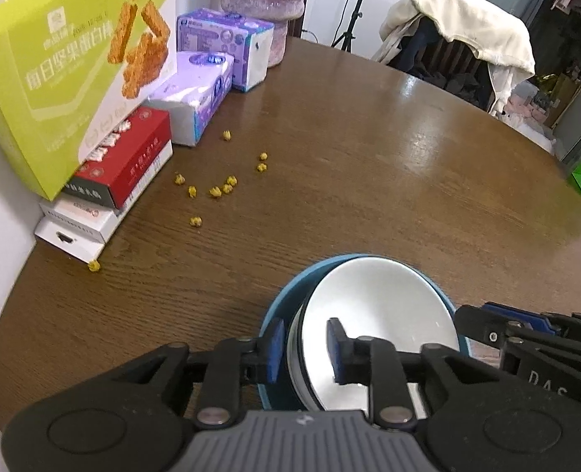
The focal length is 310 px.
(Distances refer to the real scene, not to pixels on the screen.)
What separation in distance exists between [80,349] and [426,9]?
1.39m

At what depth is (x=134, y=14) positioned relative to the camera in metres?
0.20

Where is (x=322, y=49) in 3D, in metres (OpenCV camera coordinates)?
(0.062, -0.396, 0.574)

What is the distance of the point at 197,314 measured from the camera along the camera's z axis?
0.24 meters

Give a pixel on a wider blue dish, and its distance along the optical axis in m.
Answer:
(291, 296), 0.190 m

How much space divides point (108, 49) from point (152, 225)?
170mm

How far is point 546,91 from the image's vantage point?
2.61 m

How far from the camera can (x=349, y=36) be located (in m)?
1.43

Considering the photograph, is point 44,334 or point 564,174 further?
point 564,174

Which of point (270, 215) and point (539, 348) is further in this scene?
point (270, 215)

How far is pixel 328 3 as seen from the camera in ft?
4.30

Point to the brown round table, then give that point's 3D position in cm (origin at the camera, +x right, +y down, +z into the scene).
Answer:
(391, 179), at (12.7, -7.2, 37.5)

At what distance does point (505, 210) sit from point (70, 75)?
55.7cm

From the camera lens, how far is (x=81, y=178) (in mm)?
226

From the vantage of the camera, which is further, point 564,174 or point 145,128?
point 564,174

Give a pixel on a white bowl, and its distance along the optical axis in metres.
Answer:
(383, 312), 0.181 metres

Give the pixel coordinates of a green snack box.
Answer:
[58, 87]

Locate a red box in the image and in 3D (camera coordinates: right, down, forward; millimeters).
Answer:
(129, 162), at (-143, -65, 245)

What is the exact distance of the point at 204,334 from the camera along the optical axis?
23.5 centimetres

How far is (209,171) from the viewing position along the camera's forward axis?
12.93 inches

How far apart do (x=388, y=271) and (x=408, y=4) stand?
1269 millimetres

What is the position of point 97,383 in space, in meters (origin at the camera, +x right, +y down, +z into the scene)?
(-0.049, 0.036, 0.061)
